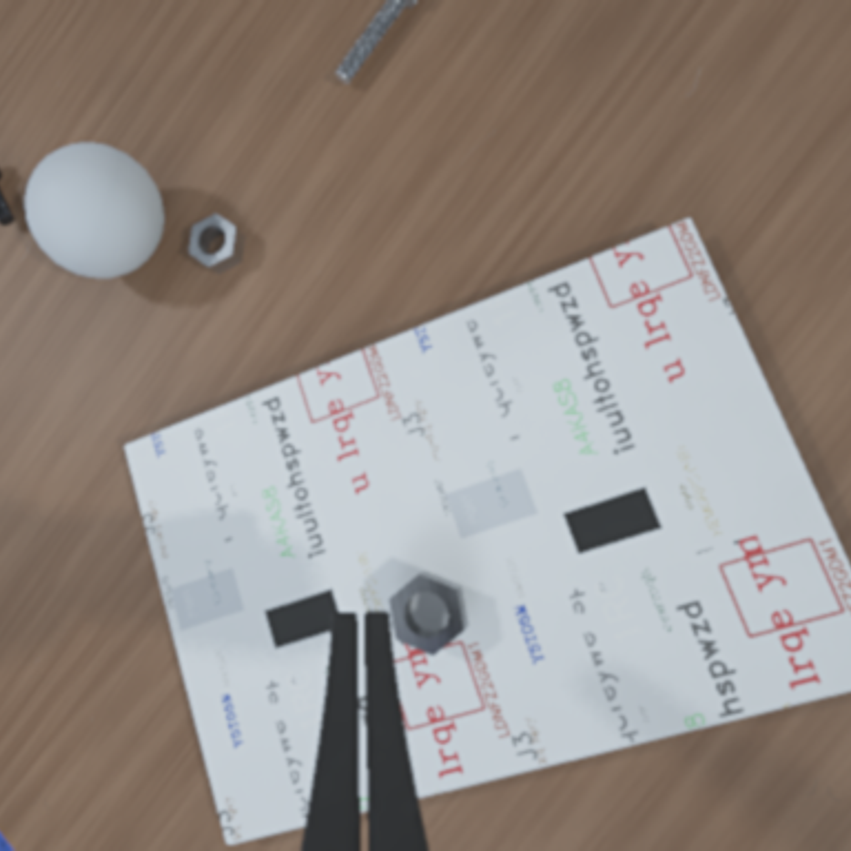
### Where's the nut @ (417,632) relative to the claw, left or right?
right

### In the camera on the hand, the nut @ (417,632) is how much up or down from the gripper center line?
down by 2.7 cm

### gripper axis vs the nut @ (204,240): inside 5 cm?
no

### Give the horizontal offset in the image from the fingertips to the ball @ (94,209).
left by 8.0 cm

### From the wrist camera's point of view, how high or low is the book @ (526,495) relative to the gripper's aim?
up by 0.7 cm

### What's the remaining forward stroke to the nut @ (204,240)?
12.0 cm

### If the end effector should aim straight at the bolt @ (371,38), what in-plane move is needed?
right by 0.5 cm; up by 13.5 cm

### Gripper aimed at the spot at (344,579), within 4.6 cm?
yes

